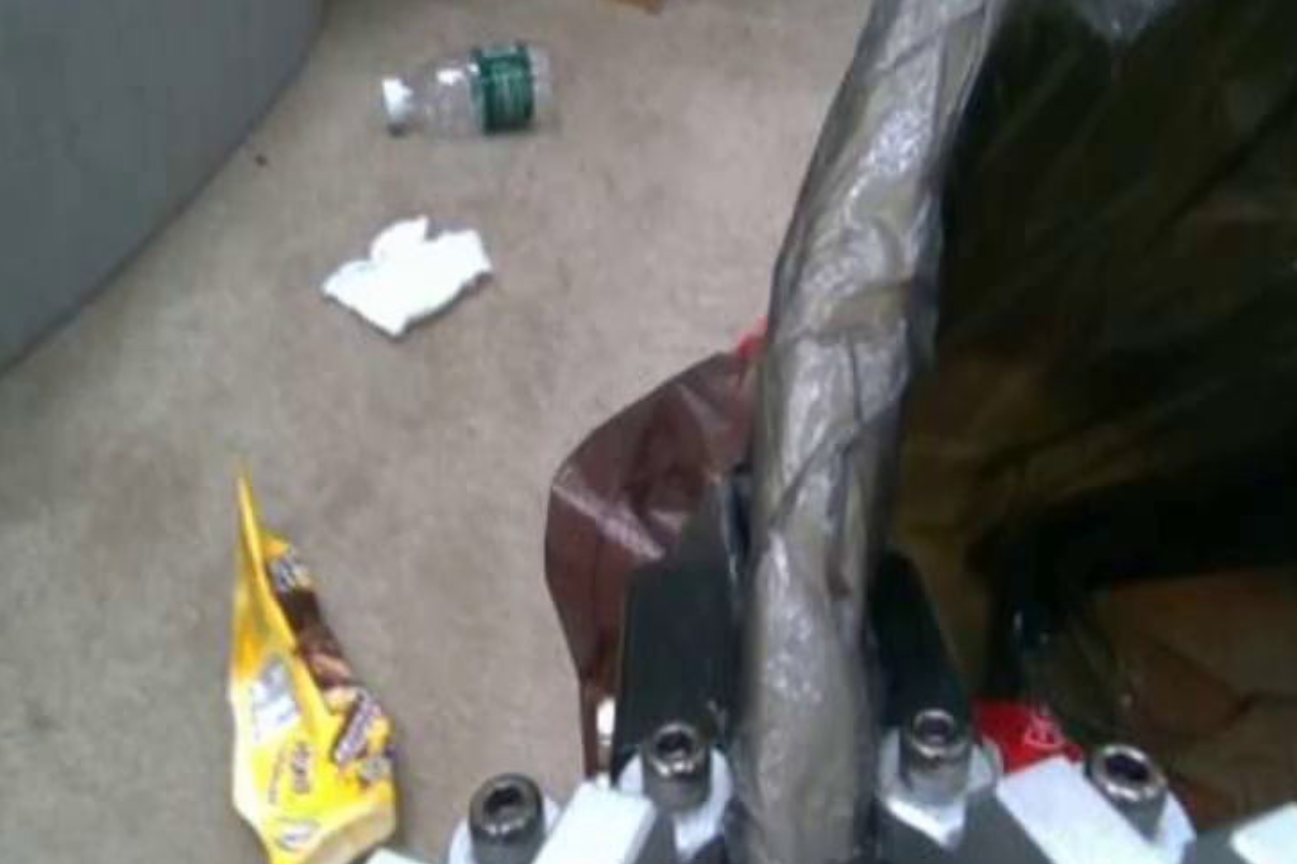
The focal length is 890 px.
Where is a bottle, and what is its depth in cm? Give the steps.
Position in the image: (467, 90)
Opposite edges: (382, 107), (550, 83)
Apparent span = sqrt((550 - 382)^2 + (107 - 83)^2) = 170 px
Real span: about 17.0 cm
Depth = focal length * real span / apparent span = 890 * 17.0 / 170 = 89.0 cm
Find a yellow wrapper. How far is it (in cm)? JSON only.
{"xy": [303, 716], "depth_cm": 45.9}
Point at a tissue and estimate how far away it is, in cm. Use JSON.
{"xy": [406, 274], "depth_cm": 72.5}
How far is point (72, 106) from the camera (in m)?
0.584
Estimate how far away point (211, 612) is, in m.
0.505
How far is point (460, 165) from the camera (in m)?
0.855
